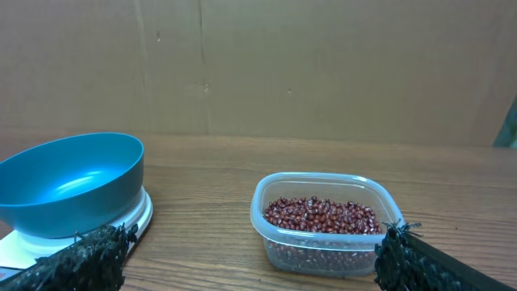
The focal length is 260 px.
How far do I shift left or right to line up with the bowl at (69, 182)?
Left by 270mm

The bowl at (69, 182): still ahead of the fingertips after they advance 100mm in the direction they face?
Yes

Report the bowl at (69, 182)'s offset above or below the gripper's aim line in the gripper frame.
Down by 134mm

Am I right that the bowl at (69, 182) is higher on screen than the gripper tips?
Yes

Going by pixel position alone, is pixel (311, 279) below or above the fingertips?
Below

